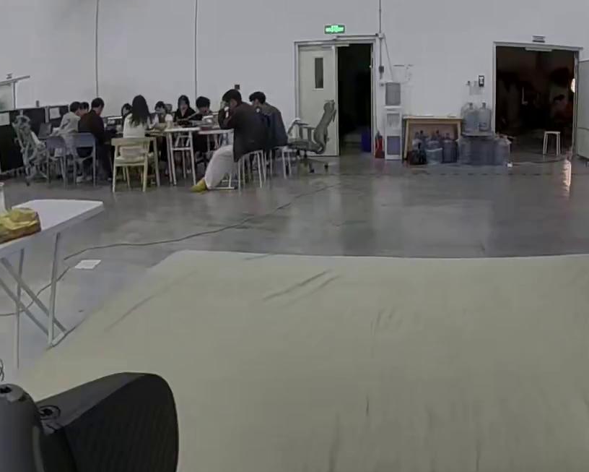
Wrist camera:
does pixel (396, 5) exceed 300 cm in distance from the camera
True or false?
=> True.
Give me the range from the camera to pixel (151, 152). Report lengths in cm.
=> About 553.3 cm.
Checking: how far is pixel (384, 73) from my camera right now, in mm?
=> About 6471 mm.
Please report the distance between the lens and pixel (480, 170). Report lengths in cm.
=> About 555.2 cm.
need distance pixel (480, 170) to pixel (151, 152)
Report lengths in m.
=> About 4.740 m.
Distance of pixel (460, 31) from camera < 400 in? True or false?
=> True.
